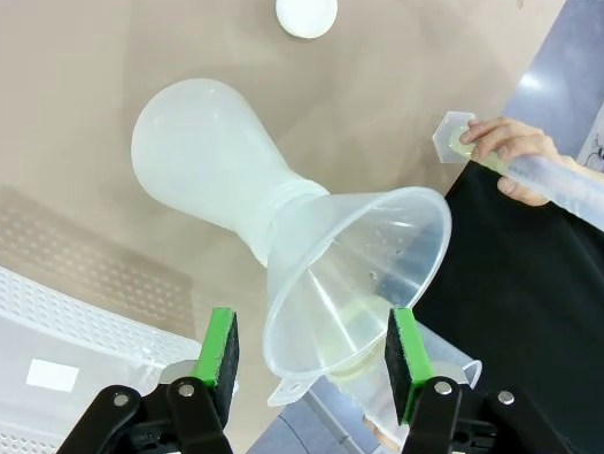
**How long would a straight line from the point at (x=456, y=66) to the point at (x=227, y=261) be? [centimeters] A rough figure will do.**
Roughly 35 centimeters in a straight line.

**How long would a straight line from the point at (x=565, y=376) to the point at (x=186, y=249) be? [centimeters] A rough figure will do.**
Roughly 42 centimeters in a straight line.

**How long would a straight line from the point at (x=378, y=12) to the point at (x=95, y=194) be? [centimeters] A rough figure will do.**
Roughly 30 centimeters in a straight line.

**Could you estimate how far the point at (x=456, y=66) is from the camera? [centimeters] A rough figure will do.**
Around 45 centimeters.

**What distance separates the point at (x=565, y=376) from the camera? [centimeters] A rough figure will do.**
About 38 centimeters.

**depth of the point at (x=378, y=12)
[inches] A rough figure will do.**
The depth is 14 inches.

